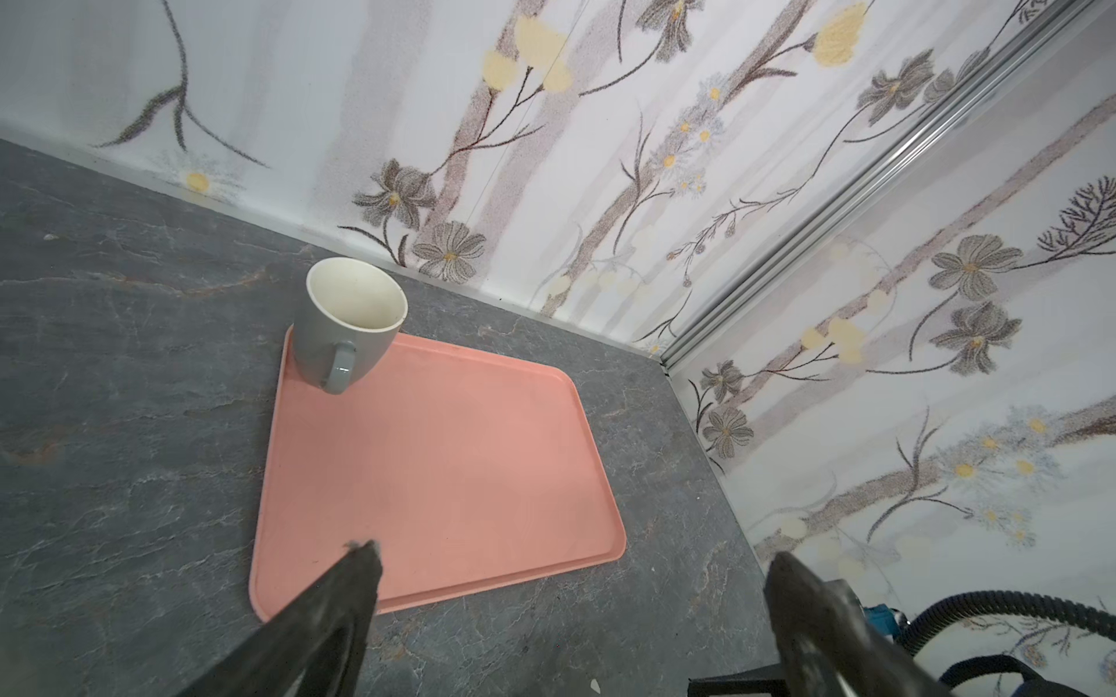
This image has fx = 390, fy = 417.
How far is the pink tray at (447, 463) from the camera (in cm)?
43.2
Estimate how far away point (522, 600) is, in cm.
37.7
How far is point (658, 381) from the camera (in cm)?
84.7
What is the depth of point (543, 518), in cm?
44.5
